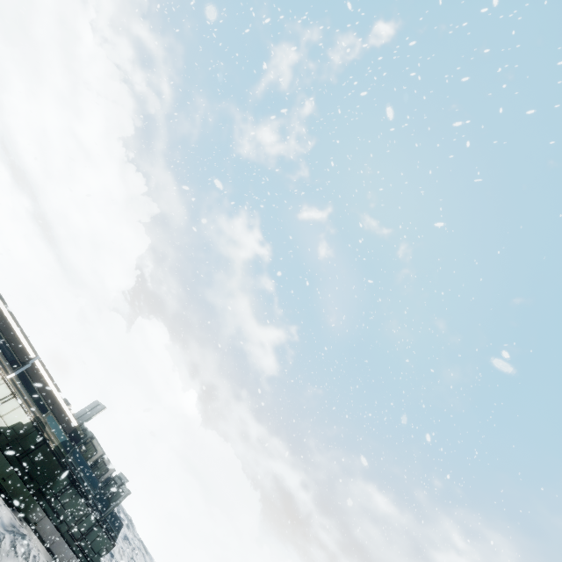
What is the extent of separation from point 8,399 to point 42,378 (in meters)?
3.39

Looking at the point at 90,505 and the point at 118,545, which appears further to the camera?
the point at 118,545

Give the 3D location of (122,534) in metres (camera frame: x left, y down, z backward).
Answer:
(20.87, 33.36, -37.00)

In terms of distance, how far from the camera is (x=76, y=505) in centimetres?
1898

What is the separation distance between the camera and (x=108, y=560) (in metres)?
27.4

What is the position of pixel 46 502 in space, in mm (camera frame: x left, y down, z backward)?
(14982, 14141, -17922)

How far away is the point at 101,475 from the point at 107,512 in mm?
2552

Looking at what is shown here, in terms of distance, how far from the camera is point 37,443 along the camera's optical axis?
17.9m

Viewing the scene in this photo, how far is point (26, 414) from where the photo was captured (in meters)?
17.7

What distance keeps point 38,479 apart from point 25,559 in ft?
13.9

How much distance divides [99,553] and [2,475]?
889 cm

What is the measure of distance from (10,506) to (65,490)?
2.68 m

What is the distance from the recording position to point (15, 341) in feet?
64.1

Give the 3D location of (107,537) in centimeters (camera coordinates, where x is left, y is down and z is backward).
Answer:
(1233, 1827, -1998)

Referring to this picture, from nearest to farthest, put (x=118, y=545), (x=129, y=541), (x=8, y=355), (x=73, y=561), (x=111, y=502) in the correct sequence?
(x=73, y=561)
(x=111, y=502)
(x=8, y=355)
(x=118, y=545)
(x=129, y=541)

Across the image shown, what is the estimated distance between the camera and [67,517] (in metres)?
18.6

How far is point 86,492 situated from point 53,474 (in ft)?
8.18

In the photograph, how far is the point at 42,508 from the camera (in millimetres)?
17781

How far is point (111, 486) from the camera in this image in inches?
900

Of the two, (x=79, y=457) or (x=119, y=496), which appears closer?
(x=79, y=457)

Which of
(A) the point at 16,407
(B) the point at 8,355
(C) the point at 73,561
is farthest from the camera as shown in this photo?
(B) the point at 8,355

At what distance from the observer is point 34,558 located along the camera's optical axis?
15.1 meters

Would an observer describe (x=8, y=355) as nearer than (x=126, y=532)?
Yes
